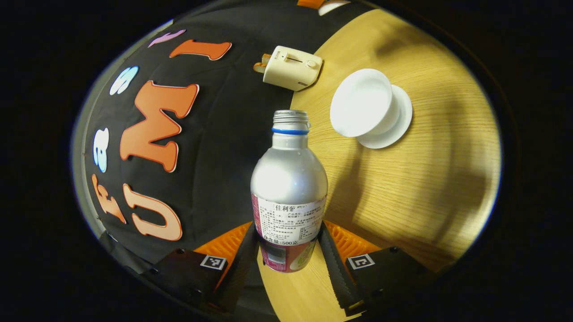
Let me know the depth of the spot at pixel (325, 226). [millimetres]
about 123 millimetres
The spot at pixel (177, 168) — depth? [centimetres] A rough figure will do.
about 43 centimetres
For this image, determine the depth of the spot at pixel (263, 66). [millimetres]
about 380 millimetres
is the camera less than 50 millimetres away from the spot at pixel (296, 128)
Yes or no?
no
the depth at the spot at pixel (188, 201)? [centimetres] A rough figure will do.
about 46 centimetres
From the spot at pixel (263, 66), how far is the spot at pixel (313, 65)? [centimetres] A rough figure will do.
about 18 centimetres
